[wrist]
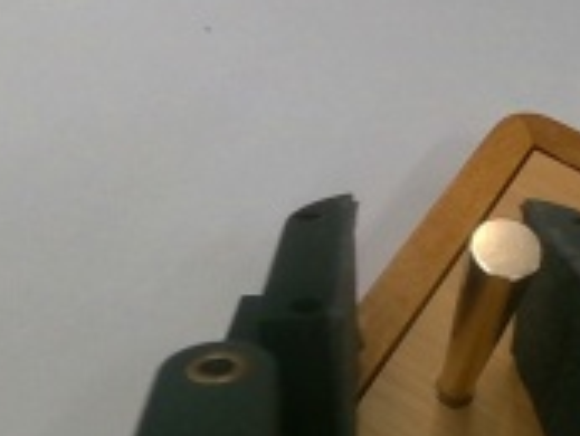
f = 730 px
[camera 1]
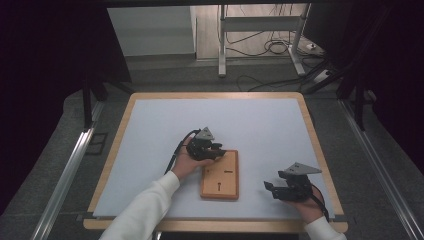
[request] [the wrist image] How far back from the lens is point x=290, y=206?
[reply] 15.6 cm
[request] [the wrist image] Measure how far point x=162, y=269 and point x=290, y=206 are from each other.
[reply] 2.9 cm
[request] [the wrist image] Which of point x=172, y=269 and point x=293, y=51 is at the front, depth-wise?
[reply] point x=172, y=269
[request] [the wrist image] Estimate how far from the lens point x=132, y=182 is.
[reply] 16.1 cm
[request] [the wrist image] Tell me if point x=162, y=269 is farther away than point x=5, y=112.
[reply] no
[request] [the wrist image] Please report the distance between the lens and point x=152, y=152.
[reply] 16.6 cm
